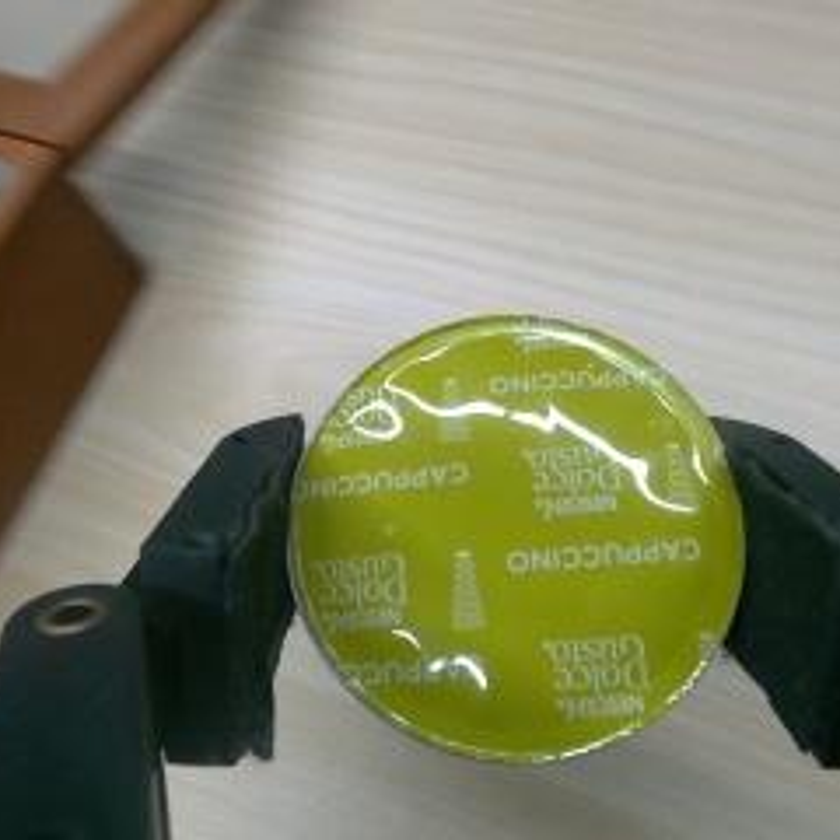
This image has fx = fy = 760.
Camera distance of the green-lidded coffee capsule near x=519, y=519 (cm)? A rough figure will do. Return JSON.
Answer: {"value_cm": 8}
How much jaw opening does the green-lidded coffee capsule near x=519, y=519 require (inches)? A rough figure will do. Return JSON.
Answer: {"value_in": 2}
